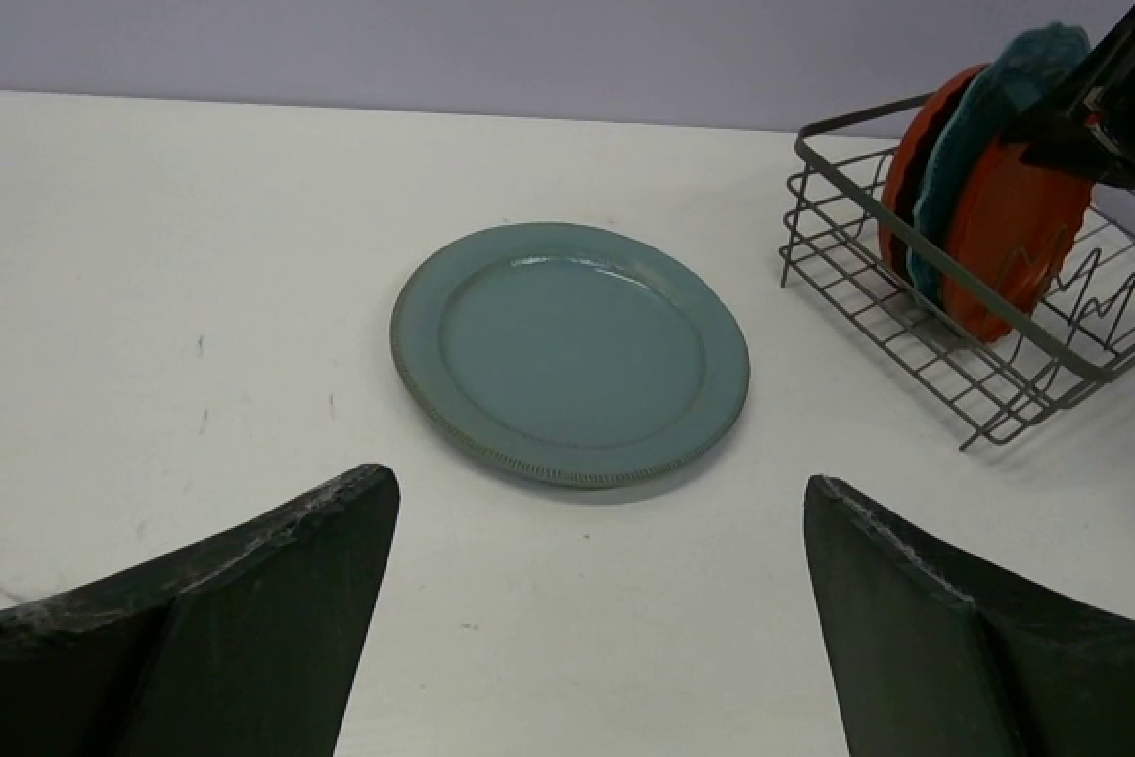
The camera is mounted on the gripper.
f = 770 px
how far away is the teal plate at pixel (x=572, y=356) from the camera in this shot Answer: 47.4 cm
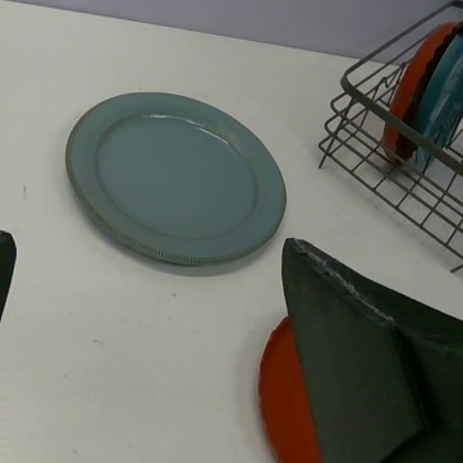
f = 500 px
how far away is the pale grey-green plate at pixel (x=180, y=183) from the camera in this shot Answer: 49.1 cm
